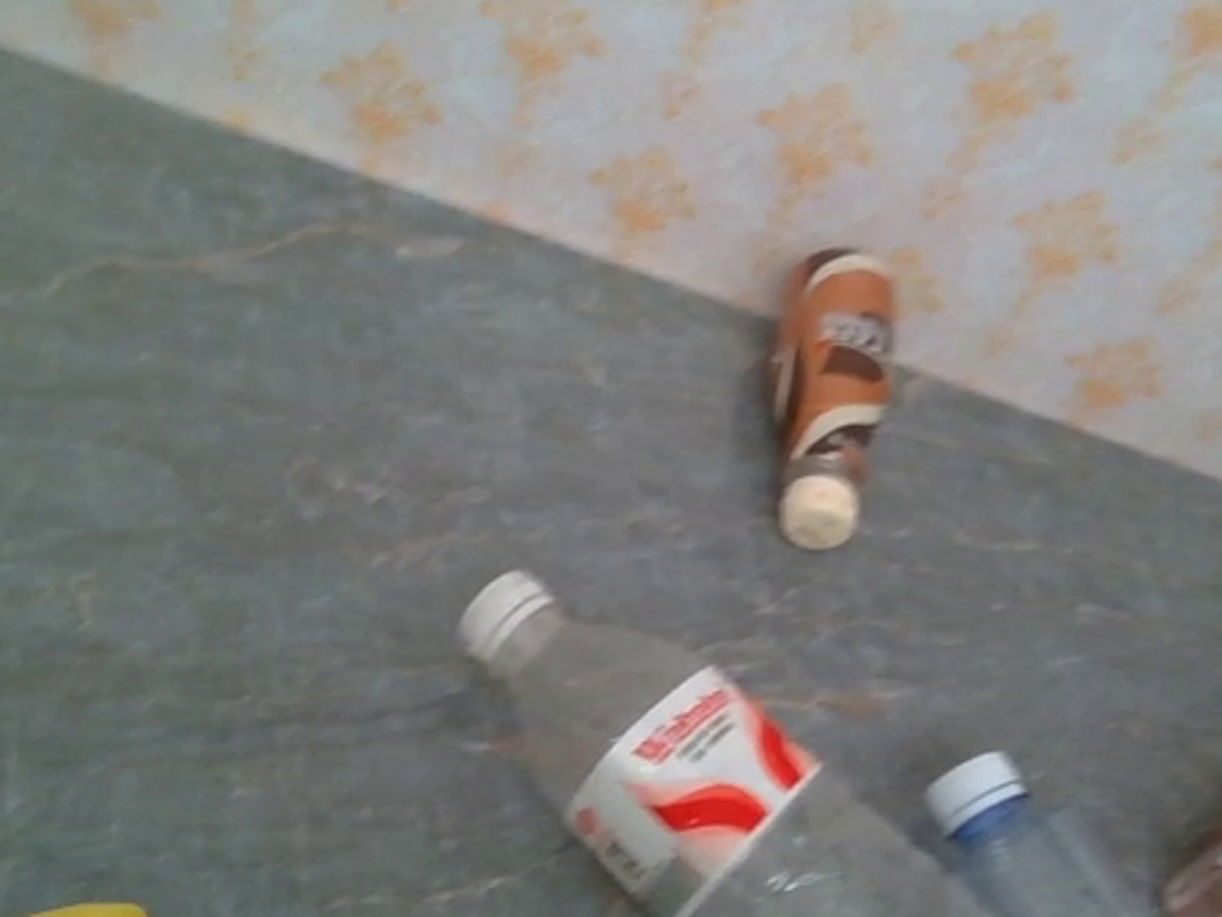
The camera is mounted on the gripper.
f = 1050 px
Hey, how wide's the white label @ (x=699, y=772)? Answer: About 0.066 m.
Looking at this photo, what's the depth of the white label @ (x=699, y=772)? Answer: 0.304 m from the camera.
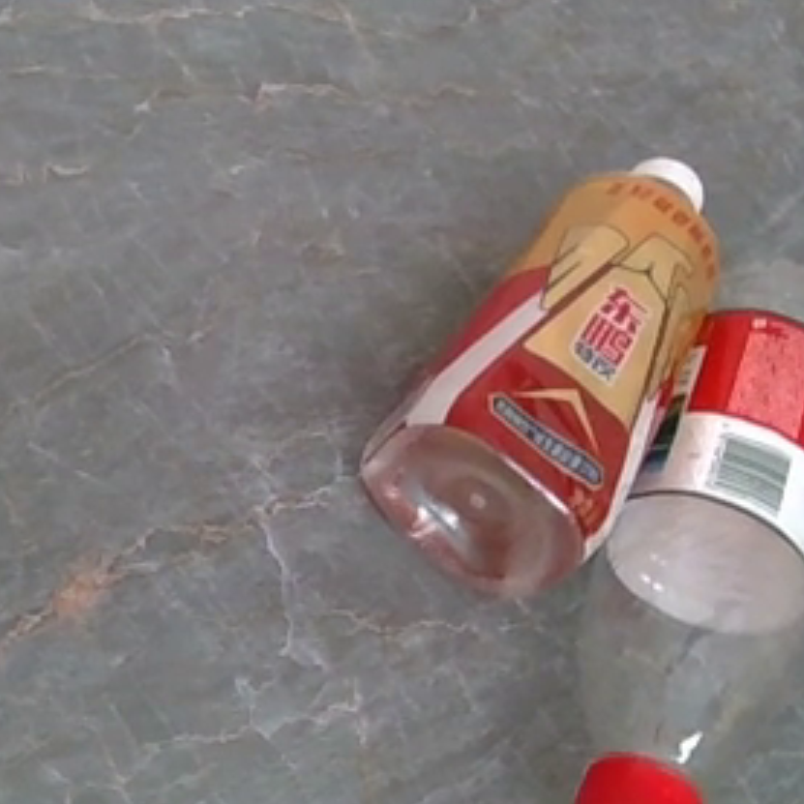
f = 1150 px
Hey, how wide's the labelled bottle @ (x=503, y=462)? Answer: About 0.061 m.
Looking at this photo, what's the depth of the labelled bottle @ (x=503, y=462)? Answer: 0.306 m from the camera.
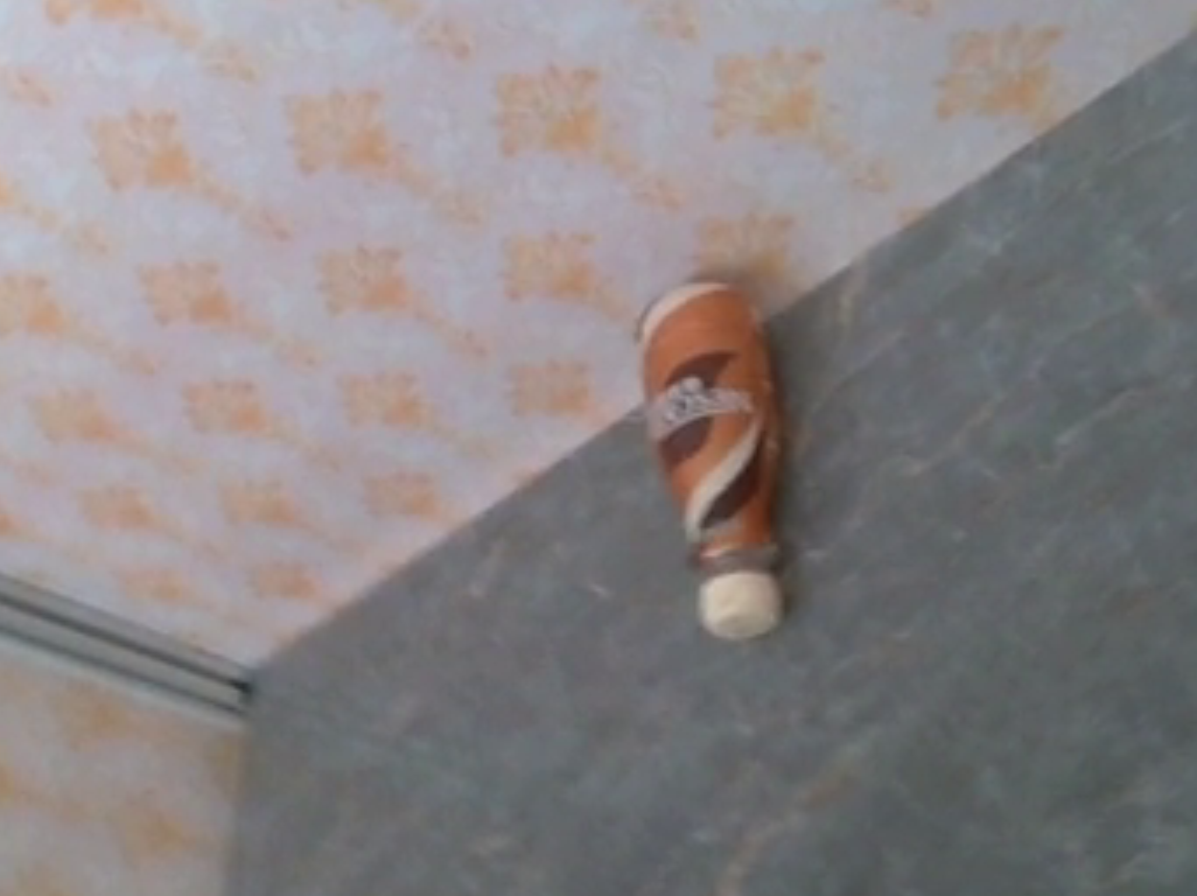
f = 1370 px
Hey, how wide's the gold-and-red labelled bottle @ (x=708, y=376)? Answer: About 0.051 m.
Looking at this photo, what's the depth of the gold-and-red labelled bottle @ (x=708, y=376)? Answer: 0.614 m from the camera.
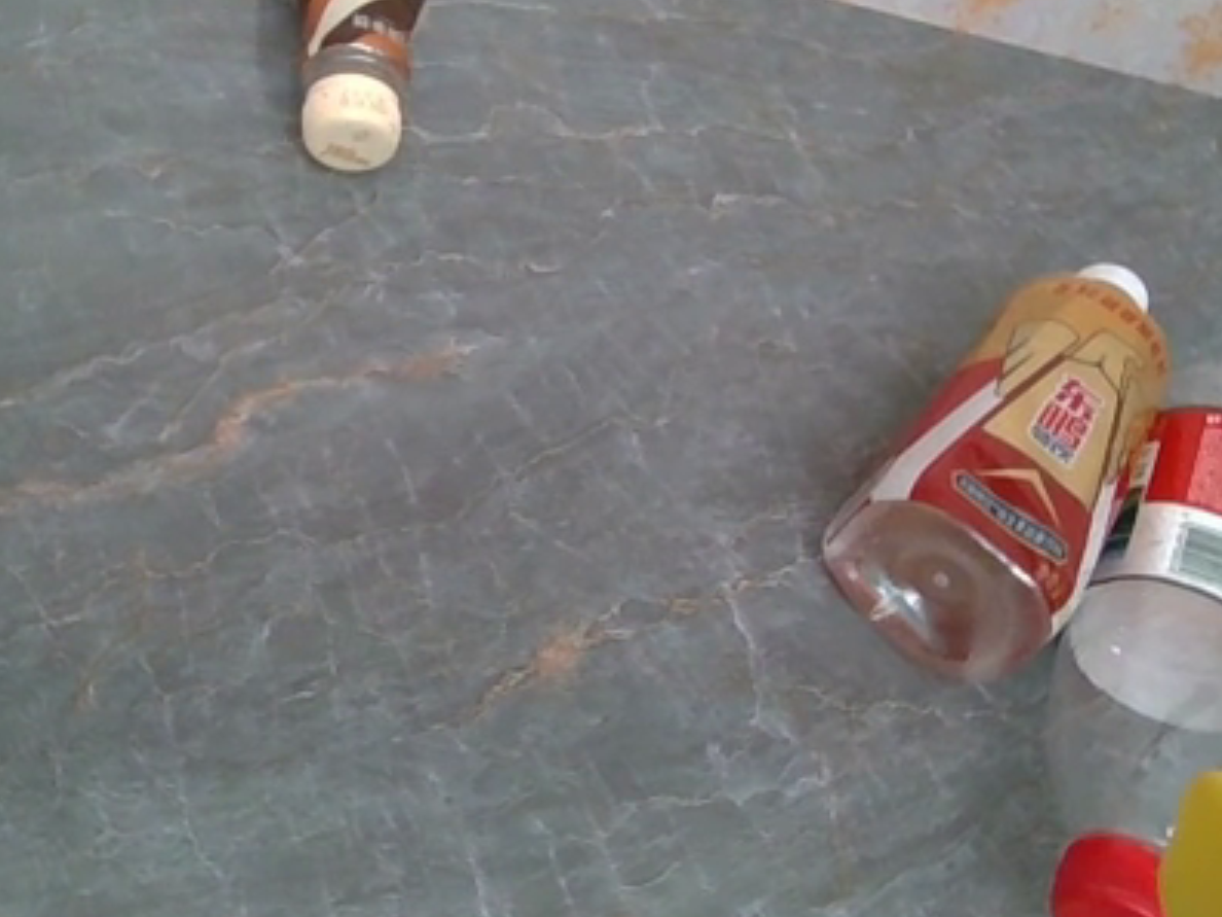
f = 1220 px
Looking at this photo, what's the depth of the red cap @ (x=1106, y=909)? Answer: 0.306 m from the camera.
